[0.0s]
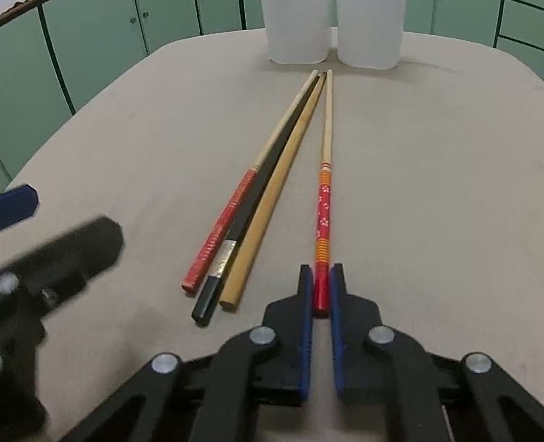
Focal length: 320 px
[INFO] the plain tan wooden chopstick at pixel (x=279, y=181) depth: 176mm
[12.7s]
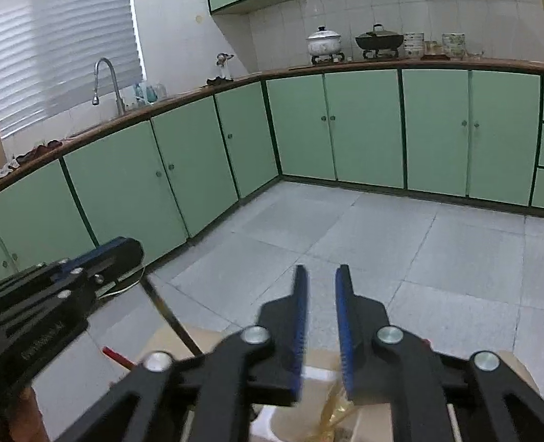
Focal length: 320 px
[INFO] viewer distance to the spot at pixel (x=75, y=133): 1562mm
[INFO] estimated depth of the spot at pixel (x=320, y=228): 1626mm
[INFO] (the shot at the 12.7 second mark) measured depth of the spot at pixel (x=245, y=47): 2373mm
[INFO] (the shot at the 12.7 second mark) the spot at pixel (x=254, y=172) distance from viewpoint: 2054mm
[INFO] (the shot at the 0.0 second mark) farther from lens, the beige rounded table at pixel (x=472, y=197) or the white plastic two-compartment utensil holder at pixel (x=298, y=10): the white plastic two-compartment utensil holder
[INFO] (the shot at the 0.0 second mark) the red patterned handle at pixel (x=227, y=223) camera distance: 160mm
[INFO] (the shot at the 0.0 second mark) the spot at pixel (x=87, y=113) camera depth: 310mm
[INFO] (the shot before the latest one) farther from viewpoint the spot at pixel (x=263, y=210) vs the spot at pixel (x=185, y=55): the spot at pixel (x=185, y=55)
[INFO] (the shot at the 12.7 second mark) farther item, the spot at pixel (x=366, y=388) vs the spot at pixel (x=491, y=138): the spot at pixel (x=491, y=138)
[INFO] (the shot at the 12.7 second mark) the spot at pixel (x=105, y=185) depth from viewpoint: 1315mm
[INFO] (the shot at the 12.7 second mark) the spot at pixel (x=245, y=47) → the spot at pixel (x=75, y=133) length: 1573mm
